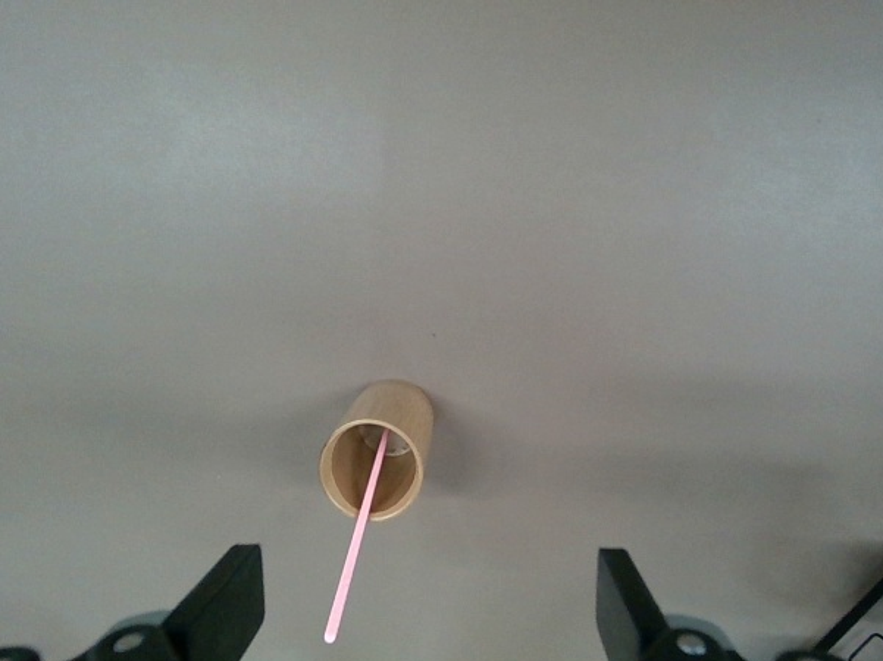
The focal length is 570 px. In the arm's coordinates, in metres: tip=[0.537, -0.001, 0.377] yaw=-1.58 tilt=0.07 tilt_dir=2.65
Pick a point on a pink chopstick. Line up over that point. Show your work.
Pink chopstick: at (338, 608)
Spot straight below the gripper: (470, 346)
Gap right in the picture ≈ -0.085 m
Gap up in the picture ≈ -0.143 m
Picture right, in the arm's axes = (cos(yaw), sin(yaw)) = (cos(-1.58), sin(-1.58)) = (-0.009, -1.000)
Picture up, in the arm's axes = (-sin(yaw), cos(yaw)) = (1.000, -0.009)
Move = gap right × picture right + gap up × picture up = -0.085 × (-0.009, -1.000) + (-0.143) × (1.000, -0.009) = (-0.142, 0.086) m
Goal = tip + move = (0.537, -0.001) + (-0.142, 0.086) = (0.395, 0.085) m
Length of the move = √((-0.142)² + 0.086²) = 0.166 m
Lined up to begin with (within 0.02 m)? 0.166 ≥ 0.02, so no
